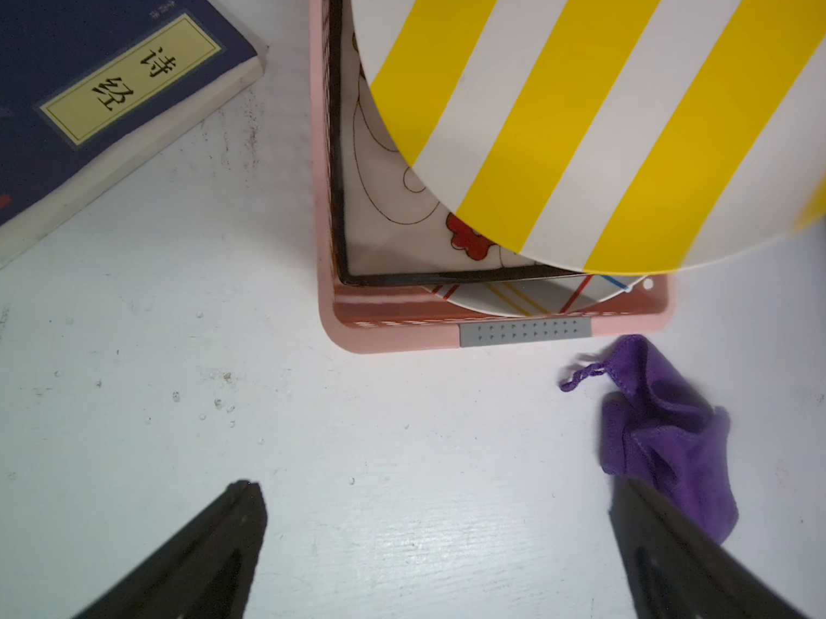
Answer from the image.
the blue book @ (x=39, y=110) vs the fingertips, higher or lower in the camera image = higher
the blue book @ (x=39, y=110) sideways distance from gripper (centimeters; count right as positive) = -21.1
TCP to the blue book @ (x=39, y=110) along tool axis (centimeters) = 14.8
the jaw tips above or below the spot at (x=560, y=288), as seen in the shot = below
